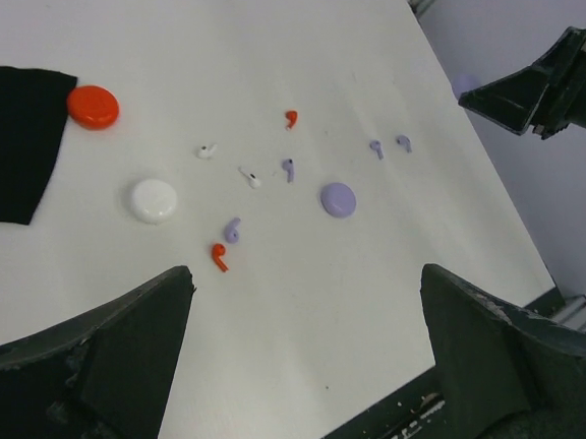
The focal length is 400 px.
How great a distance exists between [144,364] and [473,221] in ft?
2.21

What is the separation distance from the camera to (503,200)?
29.45 inches

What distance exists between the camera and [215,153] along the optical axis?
1.601 ft

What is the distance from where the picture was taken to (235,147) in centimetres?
50.6

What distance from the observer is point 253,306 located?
0.44 m

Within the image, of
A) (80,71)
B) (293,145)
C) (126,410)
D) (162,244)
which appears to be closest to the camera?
(126,410)

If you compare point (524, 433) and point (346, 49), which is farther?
point (346, 49)

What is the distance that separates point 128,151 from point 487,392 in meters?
0.43

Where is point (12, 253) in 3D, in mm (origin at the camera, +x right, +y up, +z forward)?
(-244, -30, 353)

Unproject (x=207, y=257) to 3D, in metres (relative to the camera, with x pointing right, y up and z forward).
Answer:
(-0.093, -0.041, 0.433)

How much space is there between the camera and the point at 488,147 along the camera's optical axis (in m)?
0.85

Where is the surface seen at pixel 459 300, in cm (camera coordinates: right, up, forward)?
(4.6, -2.2, 10.7)

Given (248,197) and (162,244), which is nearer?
(162,244)

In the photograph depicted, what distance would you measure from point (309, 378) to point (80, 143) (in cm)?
34.8

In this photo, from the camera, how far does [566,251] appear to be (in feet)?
2.50

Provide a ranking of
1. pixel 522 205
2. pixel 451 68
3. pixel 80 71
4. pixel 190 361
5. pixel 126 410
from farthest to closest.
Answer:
pixel 451 68
pixel 522 205
pixel 80 71
pixel 190 361
pixel 126 410

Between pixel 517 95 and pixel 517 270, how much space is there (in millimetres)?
414

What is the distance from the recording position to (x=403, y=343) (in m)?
0.51

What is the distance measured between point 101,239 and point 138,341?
1.060ft

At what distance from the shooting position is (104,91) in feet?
1.42

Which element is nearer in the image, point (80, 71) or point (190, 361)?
point (190, 361)

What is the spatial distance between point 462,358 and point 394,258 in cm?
46.5

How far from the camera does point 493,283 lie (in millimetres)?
644
